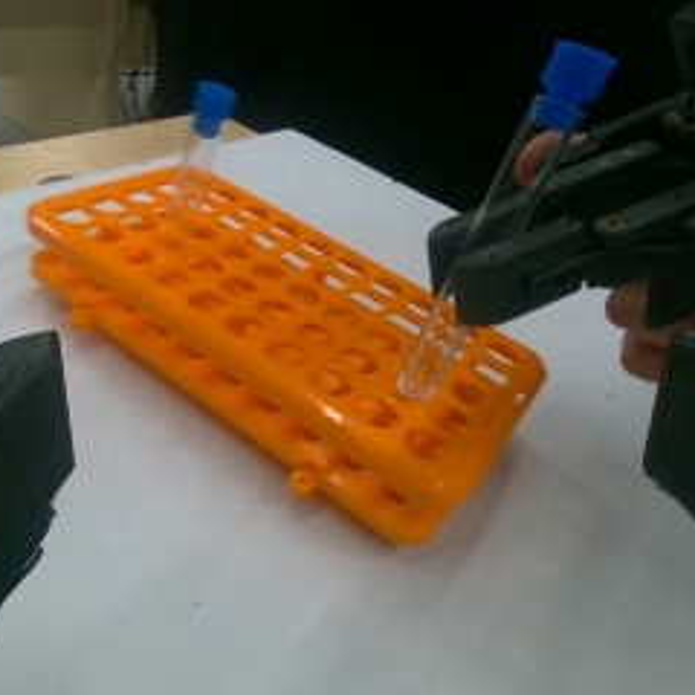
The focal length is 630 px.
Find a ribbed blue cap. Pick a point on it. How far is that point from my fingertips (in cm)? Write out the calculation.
Where the fingertips would meet: at (347, 358), depth ~ 11.2 cm
Ribbed blue cap: at (580, 65), depth ~ 16.7 cm
Forward = object depth - fingertip depth = 16.7 - 11.2 = 5.5 cm
Right of the fingertips ~ 6.7 cm
Down from the fingertips ~ -7.7 cm
Total distance = sqrt(forward**2 + right**2 + down**2) = sqrt(5.5**2 + 6.7**2 + (-7.7)**2) = 11.6 cm
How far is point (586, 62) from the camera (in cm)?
16.6
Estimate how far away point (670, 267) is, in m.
0.180
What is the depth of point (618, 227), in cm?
18.0
